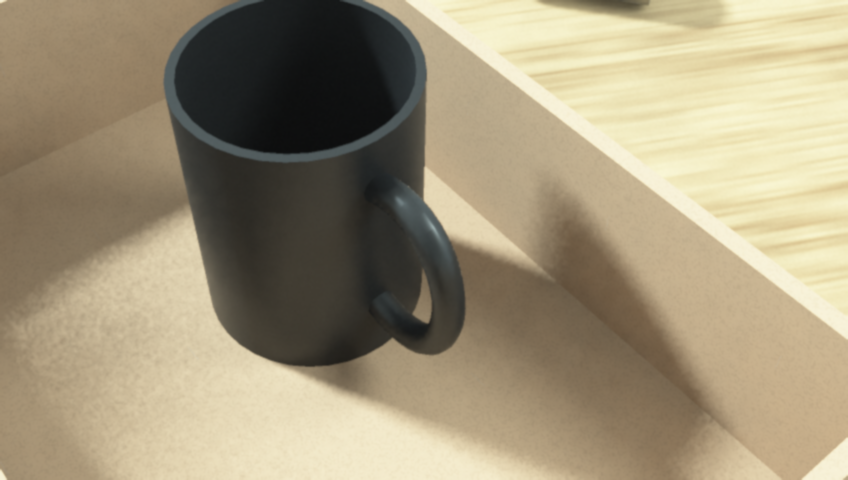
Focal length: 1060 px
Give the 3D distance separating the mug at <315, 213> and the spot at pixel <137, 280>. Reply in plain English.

It's about 110 mm.

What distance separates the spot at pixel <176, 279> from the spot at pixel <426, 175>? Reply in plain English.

Just about 104 mm.

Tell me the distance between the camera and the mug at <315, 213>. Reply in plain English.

The camera is 297 mm from the mug at <315, 213>.

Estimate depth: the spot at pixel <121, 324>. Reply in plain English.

Close to 364 mm.

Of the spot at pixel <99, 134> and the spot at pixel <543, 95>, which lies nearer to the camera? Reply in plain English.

The spot at pixel <543, 95> is closest.

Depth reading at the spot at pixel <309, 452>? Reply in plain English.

Depth: 333 mm.

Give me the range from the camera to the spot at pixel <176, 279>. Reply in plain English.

Somewhere near 378 mm.

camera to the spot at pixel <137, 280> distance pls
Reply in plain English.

Somewhere near 377 mm.

